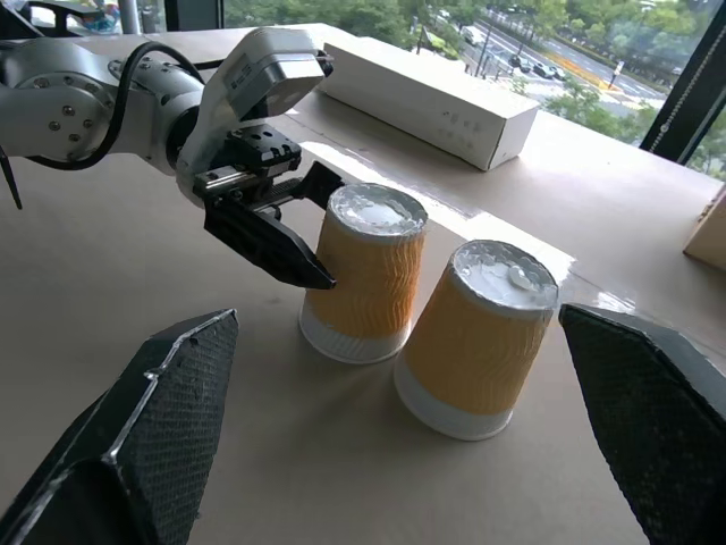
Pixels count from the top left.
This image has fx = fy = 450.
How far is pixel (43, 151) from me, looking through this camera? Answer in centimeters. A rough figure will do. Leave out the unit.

26

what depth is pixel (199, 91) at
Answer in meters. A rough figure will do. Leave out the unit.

0.28

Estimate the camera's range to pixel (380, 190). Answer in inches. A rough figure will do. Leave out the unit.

10

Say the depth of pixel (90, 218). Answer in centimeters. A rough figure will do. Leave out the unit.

33

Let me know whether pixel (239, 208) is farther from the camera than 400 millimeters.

no

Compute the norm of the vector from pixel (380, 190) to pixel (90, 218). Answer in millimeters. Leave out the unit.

228

